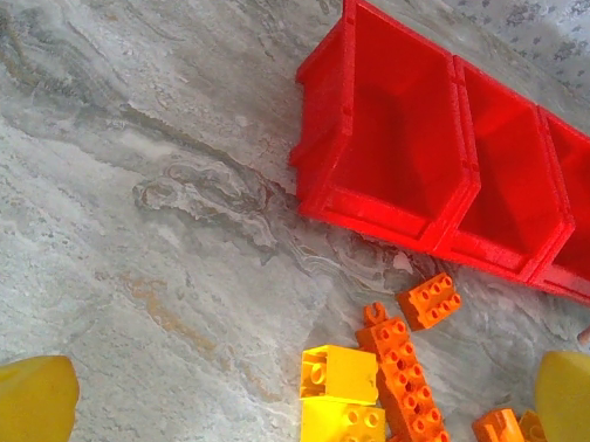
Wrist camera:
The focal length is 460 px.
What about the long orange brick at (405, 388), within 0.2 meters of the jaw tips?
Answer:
nope
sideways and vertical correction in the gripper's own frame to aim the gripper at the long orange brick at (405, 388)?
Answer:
right 0.074 meters, down 0.185 meters
